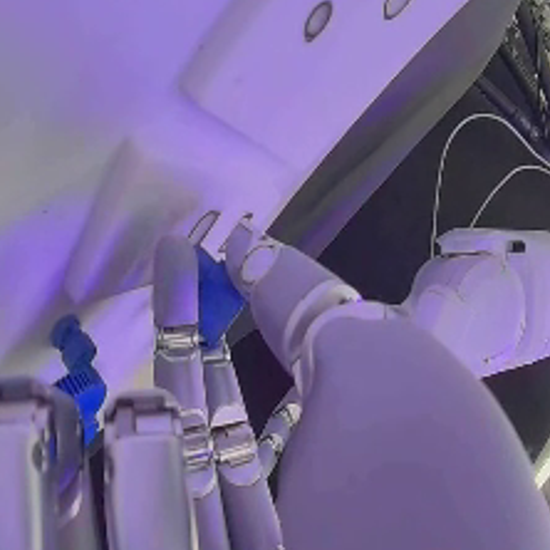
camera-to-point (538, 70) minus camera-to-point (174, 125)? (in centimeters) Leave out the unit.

38.9

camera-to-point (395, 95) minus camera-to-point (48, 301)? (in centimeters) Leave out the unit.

14.9

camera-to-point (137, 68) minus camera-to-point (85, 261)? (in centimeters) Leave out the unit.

-2.5

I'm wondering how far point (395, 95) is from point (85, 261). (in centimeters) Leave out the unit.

24.5

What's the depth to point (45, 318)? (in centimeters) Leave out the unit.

10.8

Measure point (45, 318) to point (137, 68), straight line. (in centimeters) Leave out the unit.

7.9

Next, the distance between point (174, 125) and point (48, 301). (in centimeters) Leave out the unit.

6.4

